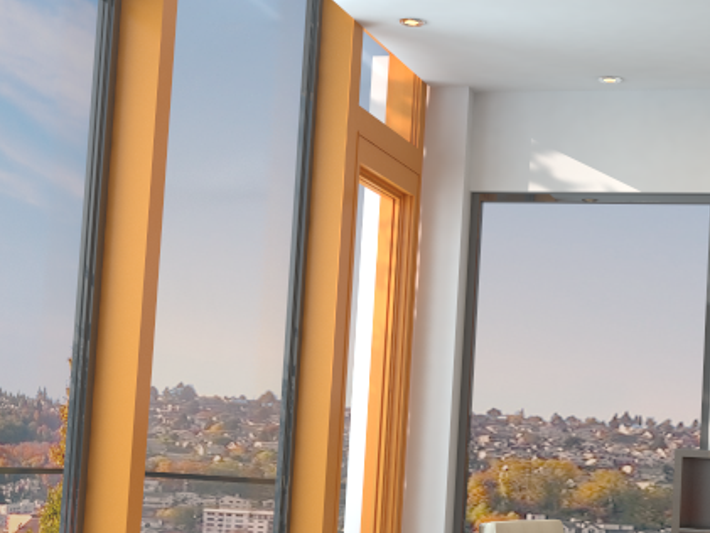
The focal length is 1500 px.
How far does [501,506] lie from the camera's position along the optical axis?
8296mm

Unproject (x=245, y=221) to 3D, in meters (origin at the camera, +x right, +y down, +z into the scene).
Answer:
(-0.48, -0.19, 6.63)

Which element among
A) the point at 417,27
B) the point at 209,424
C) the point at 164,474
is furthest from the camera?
the point at 417,27

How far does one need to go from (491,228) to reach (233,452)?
8.54 ft

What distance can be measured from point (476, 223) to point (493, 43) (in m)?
1.31

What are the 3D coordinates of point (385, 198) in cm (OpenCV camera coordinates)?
(17, -37, 817)

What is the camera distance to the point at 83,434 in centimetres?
526

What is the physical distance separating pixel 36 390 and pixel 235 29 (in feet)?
6.95

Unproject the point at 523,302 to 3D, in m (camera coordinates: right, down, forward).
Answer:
(0.95, 0.21, 8.42)

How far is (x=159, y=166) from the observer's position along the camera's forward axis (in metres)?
5.43

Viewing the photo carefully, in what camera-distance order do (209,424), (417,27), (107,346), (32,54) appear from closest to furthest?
1. (32,54)
2. (107,346)
3. (209,424)
4. (417,27)

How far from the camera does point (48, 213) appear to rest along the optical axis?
16.7 feet

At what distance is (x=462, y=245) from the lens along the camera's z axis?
8.43 metres

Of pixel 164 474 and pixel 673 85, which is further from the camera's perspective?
pixel 673 85

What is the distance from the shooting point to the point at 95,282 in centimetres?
533

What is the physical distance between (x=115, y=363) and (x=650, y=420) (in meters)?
3.74

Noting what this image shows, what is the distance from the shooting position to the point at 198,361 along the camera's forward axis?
6.20 meters

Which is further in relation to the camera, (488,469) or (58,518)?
(488,469)

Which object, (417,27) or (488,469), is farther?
(488,469)

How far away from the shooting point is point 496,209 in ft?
28.0

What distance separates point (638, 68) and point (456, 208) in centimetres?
130

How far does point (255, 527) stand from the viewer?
678 centimetres

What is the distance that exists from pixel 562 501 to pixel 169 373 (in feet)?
10.0
